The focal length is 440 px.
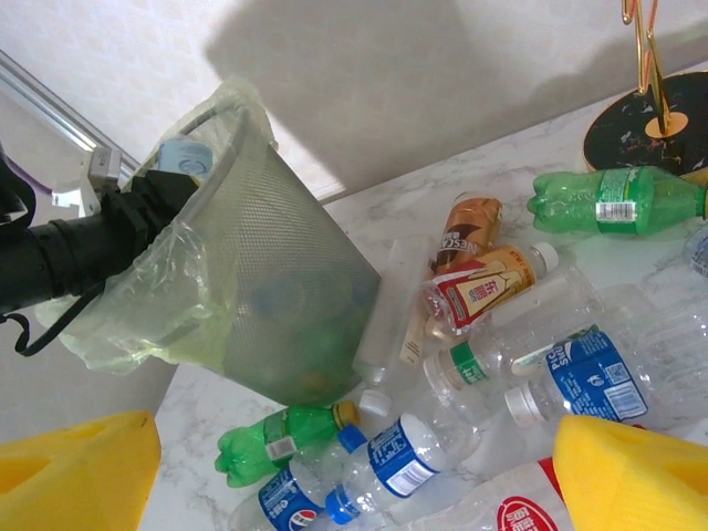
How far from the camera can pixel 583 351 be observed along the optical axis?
0.314 m

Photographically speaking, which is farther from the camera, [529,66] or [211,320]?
[529,66]

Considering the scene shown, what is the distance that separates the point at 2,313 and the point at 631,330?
481 mm

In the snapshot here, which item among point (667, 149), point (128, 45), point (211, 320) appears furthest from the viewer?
point (128, 45)

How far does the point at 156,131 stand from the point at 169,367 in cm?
42.8

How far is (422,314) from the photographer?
1.518 feet

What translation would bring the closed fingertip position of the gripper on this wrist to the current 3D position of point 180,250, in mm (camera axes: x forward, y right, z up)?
(226, -128, 50)

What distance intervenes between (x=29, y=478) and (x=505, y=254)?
0.397 metres

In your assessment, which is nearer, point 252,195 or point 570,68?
point 252,195

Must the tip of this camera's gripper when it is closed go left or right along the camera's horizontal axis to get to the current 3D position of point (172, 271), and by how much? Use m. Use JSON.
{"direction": "left", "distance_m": 0.135}

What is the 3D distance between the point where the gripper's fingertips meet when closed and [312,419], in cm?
38.9

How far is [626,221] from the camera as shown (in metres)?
0.381

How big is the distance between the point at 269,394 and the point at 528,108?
502 mm

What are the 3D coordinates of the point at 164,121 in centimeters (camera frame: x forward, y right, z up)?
(74.4, -32.6, 25.4)

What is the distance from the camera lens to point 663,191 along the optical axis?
0.364 m

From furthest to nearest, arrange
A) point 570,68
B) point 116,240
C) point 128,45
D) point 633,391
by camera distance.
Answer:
point 128,45
point 570,68
point 116,240
point 633,391

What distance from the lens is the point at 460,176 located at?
613 millimetres

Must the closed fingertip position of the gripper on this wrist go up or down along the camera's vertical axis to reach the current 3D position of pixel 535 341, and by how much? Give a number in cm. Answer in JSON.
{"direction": "down", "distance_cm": 2.4}

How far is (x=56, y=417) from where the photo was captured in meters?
0.674

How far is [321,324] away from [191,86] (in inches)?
18.43

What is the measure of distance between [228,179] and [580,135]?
0.424m

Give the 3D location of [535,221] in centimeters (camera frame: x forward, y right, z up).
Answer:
(45.0, 18.9, 4.9)

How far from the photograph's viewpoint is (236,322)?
37.7 cm

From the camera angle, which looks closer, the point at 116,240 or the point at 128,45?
the point at 116,240

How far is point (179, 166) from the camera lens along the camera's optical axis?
1.470 feet

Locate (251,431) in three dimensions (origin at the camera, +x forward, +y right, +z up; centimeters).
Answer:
(47.4, -11.1, -17.8)

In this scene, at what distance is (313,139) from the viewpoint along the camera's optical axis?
2.338 feet
